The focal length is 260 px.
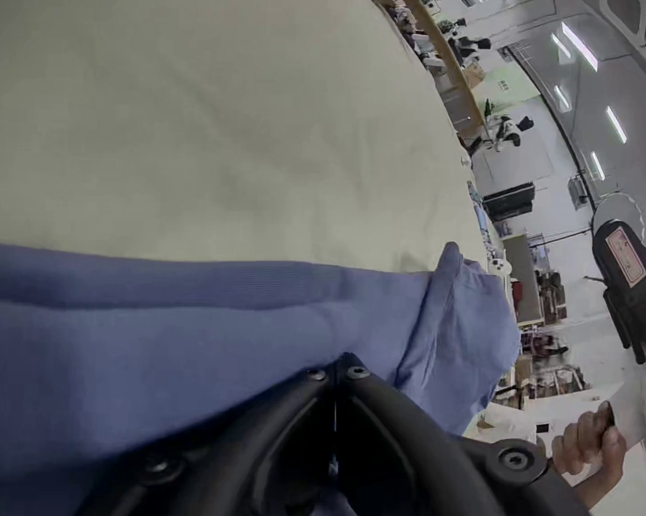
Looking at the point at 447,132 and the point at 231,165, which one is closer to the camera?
the point at 231,165

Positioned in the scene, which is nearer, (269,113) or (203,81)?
(203,81)

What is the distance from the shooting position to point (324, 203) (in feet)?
0.432

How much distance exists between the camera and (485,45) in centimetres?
258.3

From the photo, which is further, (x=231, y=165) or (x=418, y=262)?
(x=418, y=262)

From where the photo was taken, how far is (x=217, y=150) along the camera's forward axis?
3.52 inches

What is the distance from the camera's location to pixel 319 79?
0.156 m

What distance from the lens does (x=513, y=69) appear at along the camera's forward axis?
10.511 ft

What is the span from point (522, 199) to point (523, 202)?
13.0 centimetres

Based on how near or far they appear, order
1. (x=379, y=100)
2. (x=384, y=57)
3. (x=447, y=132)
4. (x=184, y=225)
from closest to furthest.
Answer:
1. (x=184, y=225)
2. (x=379, y=100)
3. (x=384, y=57)
4. (x=447, y=132)

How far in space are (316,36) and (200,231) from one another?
0.692ft

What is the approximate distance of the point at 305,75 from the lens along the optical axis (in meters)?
0.144

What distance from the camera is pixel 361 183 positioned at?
0.543 feet

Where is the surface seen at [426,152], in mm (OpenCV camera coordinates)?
(144, -146, 322)

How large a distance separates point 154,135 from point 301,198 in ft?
0.232

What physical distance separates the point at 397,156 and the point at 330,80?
0.327 feet

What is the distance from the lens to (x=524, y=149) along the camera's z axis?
3.753 meters

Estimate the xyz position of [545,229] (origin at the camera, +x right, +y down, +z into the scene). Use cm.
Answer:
(500.8, -56.2, 438.0)

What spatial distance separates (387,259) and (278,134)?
0.104 meters

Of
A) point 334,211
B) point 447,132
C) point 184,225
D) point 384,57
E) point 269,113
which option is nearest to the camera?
point 184,225

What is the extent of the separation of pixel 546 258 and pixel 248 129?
21.284 ft

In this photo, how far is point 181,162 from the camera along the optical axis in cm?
7.8

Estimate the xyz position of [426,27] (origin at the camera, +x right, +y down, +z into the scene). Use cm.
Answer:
(55.3, -122.6, 93.4)
